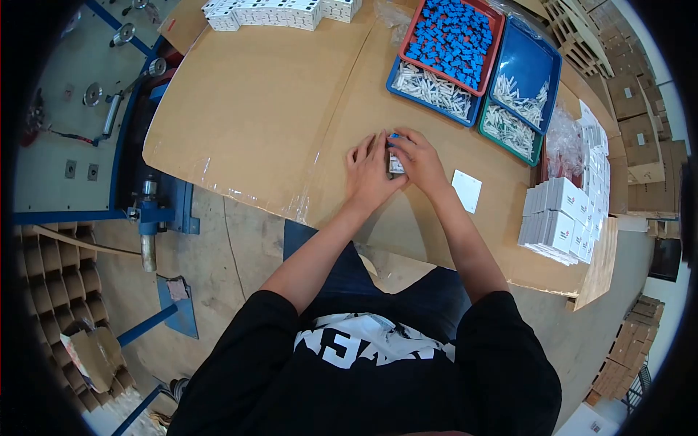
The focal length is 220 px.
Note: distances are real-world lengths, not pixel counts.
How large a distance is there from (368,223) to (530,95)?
24.23 inches

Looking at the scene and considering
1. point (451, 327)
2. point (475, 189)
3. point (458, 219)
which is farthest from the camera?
point (475, 189)

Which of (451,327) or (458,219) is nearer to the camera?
(458,219)

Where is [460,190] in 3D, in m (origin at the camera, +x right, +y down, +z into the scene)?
(0.257, -0.051, 0.497)

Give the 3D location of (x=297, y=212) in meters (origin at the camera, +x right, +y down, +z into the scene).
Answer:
(-0.126, 0.003, 0.483)

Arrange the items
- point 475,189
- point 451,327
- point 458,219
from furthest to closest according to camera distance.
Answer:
point 475,189, point 451,327, point 458,219

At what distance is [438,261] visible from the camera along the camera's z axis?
1.638 ft

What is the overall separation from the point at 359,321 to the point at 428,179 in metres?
0.291

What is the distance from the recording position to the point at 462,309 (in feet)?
1.593

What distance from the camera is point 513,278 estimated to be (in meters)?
0.513

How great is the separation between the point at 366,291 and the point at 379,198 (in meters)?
0.199

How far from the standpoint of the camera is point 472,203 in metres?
0.499

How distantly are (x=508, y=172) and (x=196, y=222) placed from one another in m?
1.535

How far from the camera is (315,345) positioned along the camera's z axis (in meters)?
0.250

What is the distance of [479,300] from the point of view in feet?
1.201

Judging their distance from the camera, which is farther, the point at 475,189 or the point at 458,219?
the point at 475,189

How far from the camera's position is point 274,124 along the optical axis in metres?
0.494

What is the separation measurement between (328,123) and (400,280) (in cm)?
103.3

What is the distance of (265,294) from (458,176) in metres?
0.489

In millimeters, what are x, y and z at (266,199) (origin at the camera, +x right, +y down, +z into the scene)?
(-202, -27, 483)

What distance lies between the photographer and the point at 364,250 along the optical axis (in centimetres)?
122.9

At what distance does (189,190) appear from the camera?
1095 millimetres
